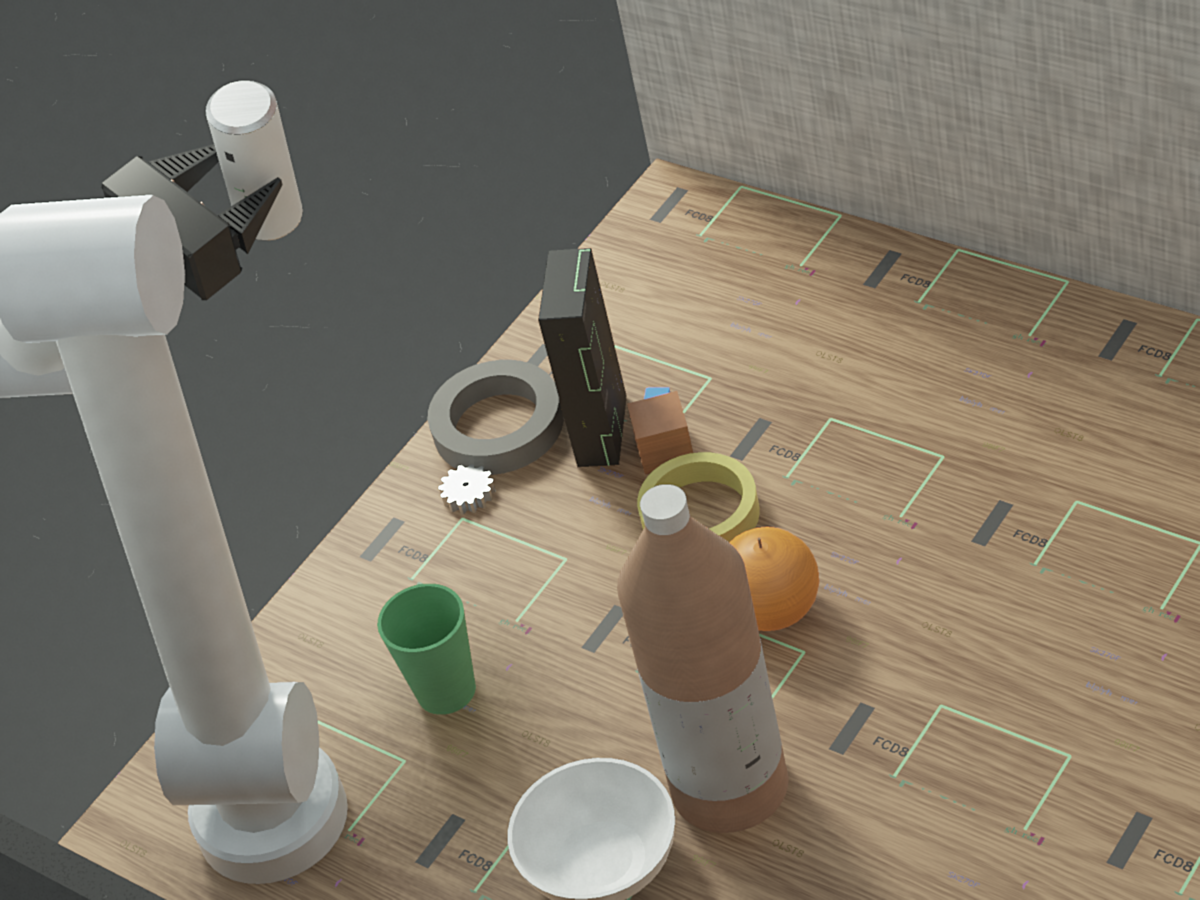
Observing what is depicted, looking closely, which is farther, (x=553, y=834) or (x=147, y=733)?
(x=147, y=733)

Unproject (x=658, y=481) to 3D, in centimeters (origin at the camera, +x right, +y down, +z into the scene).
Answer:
(4.8, 2.6, 208.4)

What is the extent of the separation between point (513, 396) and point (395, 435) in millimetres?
1210

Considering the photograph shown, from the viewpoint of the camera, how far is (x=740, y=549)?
1.95 meters

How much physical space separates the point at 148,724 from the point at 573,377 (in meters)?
1.26

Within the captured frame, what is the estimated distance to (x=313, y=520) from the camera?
3.33 meters

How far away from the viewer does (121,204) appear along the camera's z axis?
5.282ft

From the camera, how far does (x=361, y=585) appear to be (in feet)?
6.87

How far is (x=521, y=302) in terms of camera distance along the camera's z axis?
354.7 cm

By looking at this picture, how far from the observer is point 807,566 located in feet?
6.39

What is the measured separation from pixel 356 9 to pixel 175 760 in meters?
2.45

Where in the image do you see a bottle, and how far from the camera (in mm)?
(702, 668), 1726 mm

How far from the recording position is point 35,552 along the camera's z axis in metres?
3.38

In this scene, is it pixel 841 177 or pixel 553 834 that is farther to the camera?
pixel 841 177

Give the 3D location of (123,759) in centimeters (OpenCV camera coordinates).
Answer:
(-57.7, 37.5, 310.5)

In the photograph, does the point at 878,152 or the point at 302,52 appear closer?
the point at 878,152

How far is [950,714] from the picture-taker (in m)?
1.90

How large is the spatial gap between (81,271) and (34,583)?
1.81 m
